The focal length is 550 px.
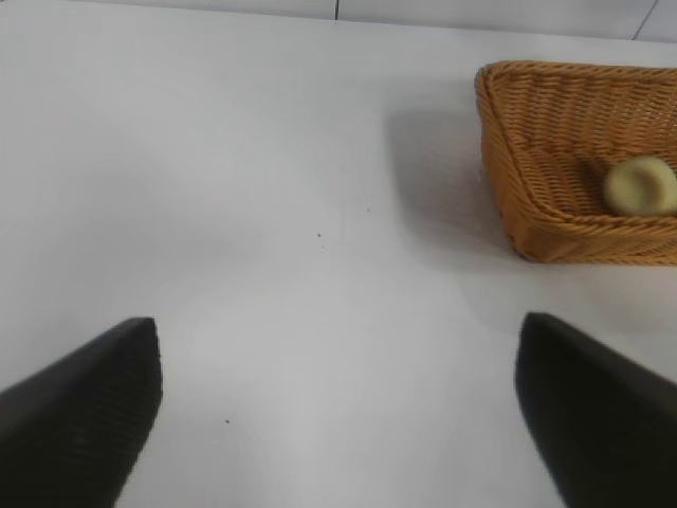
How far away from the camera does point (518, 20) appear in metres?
0.686

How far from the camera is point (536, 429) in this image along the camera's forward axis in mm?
115

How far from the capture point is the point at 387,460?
0.350 m

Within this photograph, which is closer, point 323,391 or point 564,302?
point 323,391

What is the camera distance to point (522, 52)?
0.665 metres

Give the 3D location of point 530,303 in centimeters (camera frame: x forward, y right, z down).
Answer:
(43.7, 14.8, 5.0)

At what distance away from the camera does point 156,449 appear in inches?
13.39

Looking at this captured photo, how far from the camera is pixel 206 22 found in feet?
2.081

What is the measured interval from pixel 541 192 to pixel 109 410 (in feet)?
1.502

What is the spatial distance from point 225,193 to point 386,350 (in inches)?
7.77

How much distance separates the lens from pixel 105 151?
1.613 feet

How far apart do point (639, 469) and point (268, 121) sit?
1.642 feet

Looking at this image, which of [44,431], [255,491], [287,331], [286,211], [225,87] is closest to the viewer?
[44,431]

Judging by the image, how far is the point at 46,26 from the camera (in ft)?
1.955

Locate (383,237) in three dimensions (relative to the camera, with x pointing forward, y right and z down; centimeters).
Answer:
(46.4, 3.3, -0.2)

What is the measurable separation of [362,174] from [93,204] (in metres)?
0.233

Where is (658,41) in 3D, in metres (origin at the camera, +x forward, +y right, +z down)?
(0.715, 0.406, -0.257)

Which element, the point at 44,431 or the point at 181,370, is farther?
the point at 181,370

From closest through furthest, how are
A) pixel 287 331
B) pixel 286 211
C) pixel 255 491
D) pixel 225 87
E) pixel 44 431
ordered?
pixel 44 431 → pixel 255 491 → pixel 287 331 → pixel 286 211 → pixel 225 87

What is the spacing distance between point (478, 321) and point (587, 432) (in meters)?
0.334

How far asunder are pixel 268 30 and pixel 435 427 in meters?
0.482

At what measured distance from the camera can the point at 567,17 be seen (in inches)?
26.94

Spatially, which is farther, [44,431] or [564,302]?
[564,302]
